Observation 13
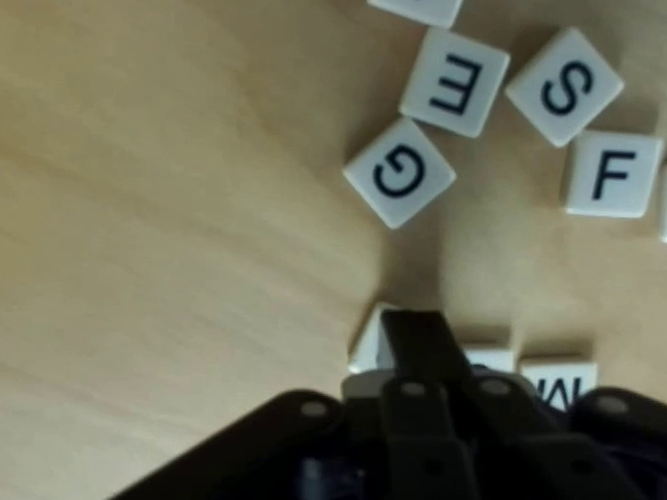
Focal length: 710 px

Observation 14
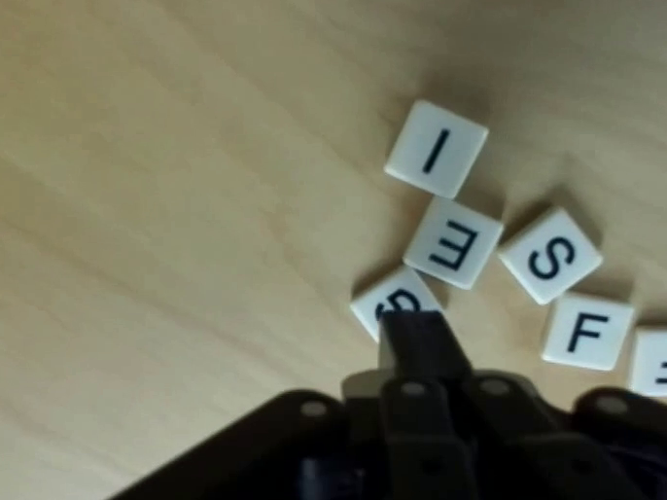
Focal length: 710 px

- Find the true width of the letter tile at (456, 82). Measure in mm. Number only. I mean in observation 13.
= 19
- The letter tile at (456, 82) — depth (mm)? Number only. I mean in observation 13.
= 150
